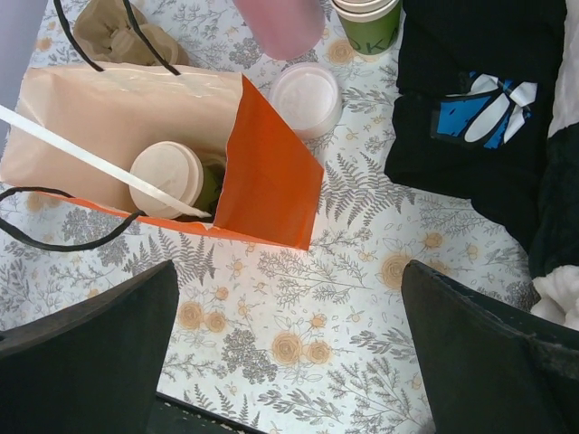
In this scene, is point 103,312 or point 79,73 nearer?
point 103,312

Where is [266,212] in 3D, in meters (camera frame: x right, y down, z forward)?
(-0.021, -0.004, 0.358)

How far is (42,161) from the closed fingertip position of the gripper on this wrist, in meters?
0.323

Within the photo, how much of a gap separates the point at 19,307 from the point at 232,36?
56.4 cm

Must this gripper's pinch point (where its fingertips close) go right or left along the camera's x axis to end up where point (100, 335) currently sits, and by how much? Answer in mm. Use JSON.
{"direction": "left", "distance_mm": 44}

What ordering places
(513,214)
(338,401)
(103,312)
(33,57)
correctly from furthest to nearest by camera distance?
(33,57) > (338,401) > (513,214) > (103,312)

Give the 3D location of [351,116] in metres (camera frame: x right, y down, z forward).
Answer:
(0.084, -0.137, 0.532)

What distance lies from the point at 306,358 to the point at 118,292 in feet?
1.384

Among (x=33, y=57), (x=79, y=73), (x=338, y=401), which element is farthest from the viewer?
(x=33, y=57)

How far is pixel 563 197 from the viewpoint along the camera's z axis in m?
0.347

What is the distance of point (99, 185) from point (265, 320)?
0.857ft

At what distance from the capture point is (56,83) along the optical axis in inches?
14.17

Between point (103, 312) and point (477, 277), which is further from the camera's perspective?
point (477, 277)

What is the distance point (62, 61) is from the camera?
0.715 metres

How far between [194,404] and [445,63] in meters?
0.536

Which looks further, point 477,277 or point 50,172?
point 477,277

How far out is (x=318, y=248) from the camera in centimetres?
51.3

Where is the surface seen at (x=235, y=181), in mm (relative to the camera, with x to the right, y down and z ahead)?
(-40, -26, 292)

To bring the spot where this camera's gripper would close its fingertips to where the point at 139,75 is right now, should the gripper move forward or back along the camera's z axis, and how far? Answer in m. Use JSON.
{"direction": "forward", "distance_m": 0.176}

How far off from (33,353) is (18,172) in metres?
0.343

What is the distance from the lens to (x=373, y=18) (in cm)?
44.0

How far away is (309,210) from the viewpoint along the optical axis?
490 millimetres

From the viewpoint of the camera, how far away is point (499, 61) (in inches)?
17.04

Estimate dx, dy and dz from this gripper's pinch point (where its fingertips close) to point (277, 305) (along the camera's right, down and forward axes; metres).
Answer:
(-0.016, 0.097, 0.367)

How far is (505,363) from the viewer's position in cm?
7.6

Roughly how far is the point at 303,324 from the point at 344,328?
0.053m

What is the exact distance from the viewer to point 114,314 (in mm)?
97
